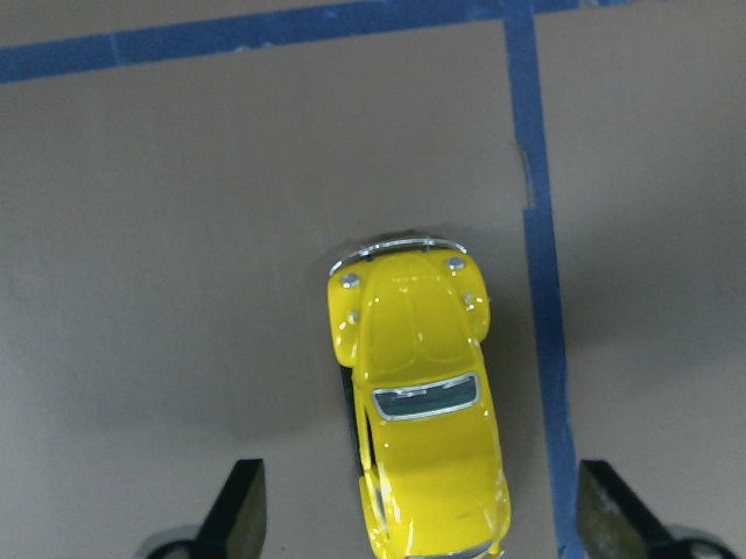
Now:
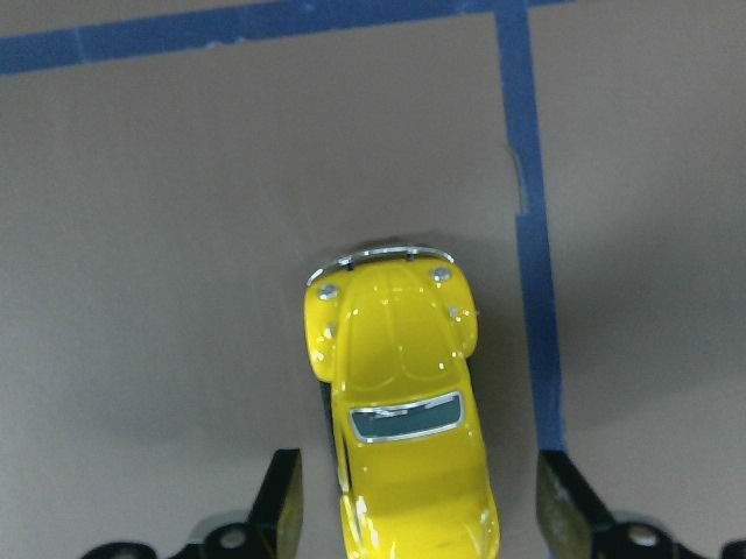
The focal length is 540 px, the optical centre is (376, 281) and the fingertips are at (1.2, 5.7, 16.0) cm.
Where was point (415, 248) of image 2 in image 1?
[431, 240]
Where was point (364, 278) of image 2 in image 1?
[384, 268]
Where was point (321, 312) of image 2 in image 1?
[344, 300]
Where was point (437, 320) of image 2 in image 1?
[453, 307]
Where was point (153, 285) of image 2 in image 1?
[182, 276]
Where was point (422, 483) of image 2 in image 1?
[440, 458]
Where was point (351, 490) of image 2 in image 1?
[374, 467]
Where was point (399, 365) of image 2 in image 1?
[418, 348]
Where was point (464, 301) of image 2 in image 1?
[477, 289]
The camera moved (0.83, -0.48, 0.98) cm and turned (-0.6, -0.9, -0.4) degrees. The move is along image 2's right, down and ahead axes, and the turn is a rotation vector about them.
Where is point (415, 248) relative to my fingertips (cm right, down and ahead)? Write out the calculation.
Same point in image 1: (431, 240)
Lens distortion: small
Without the rotation = (431, 240) rotated by (0.6, 0.9, 0.4) degrees = (440, 235)
Parallax in x = 440 - 415 = 25 px
Pixels from centre = 440 - 376 = 64 px
Depth = (focal length × move right - pixels from centre × move ahead) / parallax = (540 × 0.83 - 64 × 0.98) / 25 = (448.2 - 62.72) / 25 = 385.48 / 25 = 15.4 cm
Right of the camera = (x - centre x) × depth / focal length = (415 - 376) × 15.4 / 540 = 1.1 cm
Down from the camera = (y - centre y) × depth / focal length = (248 - 281) × 15.4 / 540 = -0.9 cm
From the fingertips = (right, down, depth) - fingertips = (1.1, -0.9, 15.4) - (1.2, 5.7, 16.0) = (-0.1, -6.6, -0.6) cm
Between the fingers? no
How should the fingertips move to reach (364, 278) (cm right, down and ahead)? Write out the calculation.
Same point in image 1: (384, 268)
Lens distortion: small
Without the rotation = (384, 268) rotated by (0.6, 0.9, 0.4) degrees = (393, 262)
Parallax in x = 393 - 364 = 29 px
Pixels from centre = 393 - 376 = 17 px
Depth = (focal length × move right - pixels from centre × move ahead) / parallax = (540 × 0.83 - 17 × 0.98) / 29 = (448.2 - 16.66) / 29 = 431.54 / 29 = 14.9 cm
Right of the camera = (x - centre x) × depth / focal length = (364 - 376) × 14.9 / 540 = -0.3 cm
Down from the camera = (y - centre y) × depth / focal length = (278 - 281) × 14.9 / 540 = -0.1 cm
From the fingertips = (right, down, depth) - fingertips = (-0.3, -0.1, 14.9) - (1.2, 5.7, 16.0) = (-1.5, -5.8, -1.1) cm
Between the fingers? no
